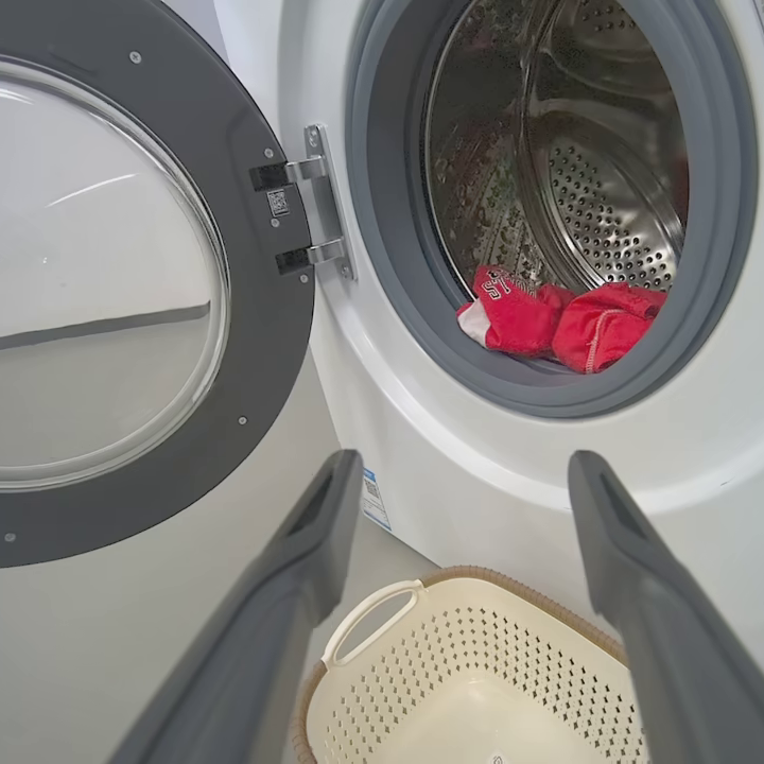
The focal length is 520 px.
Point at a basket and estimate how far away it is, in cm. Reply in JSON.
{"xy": [484, 680], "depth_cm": 51.3}
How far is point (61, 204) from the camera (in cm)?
38.0
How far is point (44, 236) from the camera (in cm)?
38.4
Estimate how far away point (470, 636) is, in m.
0.504
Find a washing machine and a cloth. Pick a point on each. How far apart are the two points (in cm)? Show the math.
Washing machine: at (121, 197), depth ~ 39.7 cm
Cloth: at (606, 316), depth ~ 41.2 cm
Offset across the image ~ 38.9 cm
Depth offset = 41.2 - 39.7 = 1.5 cm
Distance = sqrt(offset across the image**2 + depth offset**2) = sqrt(38.9**2 + 1.5**2) = 38.9 cm
